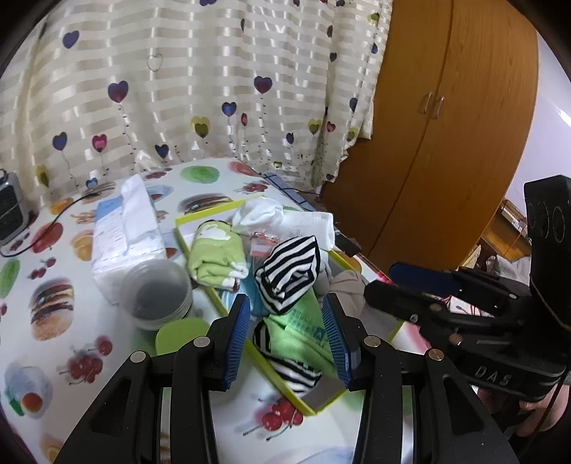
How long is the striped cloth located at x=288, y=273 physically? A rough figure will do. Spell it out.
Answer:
Seven centimetres.
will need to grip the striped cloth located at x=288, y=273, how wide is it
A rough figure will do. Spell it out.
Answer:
Four centimetres.
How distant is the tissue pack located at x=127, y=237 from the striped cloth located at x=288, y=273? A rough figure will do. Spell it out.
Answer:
Sixteen centimetres.
